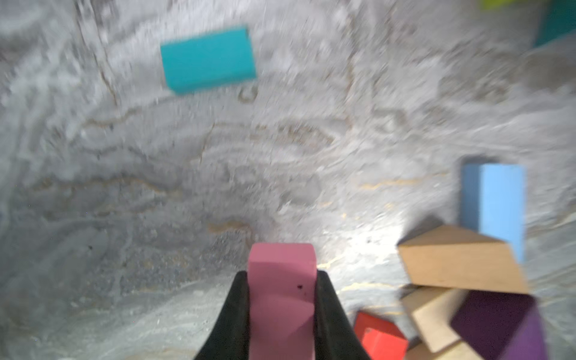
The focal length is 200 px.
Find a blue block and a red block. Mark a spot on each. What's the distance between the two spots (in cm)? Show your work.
Blue block: pixel (211, 60), depth ≈ 13.3 cm
Red block: pixel (385, 343), depth ≈ 13.0 cm
Gap across the image ≈ 20.7 cm
Depth gap = 13.3 - 13.0 = 0.3 cm
Straight-line distance = sqrt(gap across the image^2 + depth gap^2) = sqrt(20.7^2 + 0.3^2) = 20.7 cm
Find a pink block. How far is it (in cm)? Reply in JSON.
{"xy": [280, 264], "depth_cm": 8.3}
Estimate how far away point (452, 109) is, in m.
0.14
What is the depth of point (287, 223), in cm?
14.6
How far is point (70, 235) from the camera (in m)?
0.15
